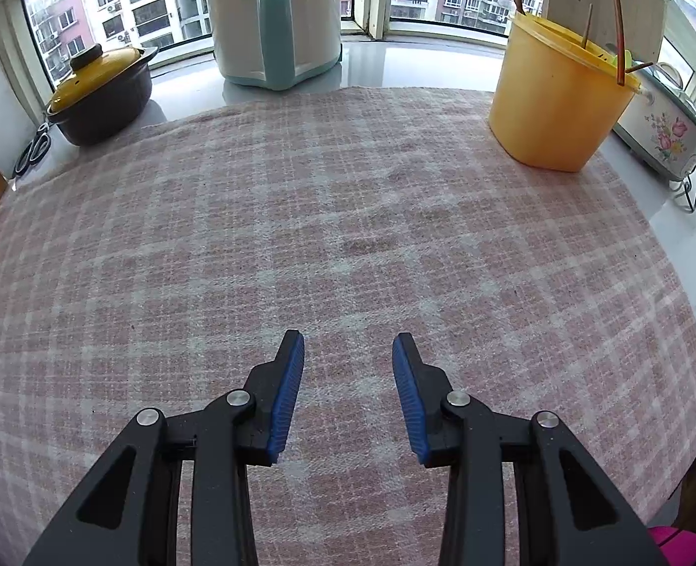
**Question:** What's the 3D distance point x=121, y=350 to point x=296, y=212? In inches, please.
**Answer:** Approximately 6.4 in.

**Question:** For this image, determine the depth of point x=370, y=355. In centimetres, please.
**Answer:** 17.3 cm, roughly.

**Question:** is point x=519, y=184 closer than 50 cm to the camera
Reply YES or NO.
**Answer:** YES.

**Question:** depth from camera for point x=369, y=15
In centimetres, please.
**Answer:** Roughly 37.6 cm.

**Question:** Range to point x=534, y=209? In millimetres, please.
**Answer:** Close to 231 mm.

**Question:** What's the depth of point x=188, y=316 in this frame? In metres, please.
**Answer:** Somewhere near 0.178 m.

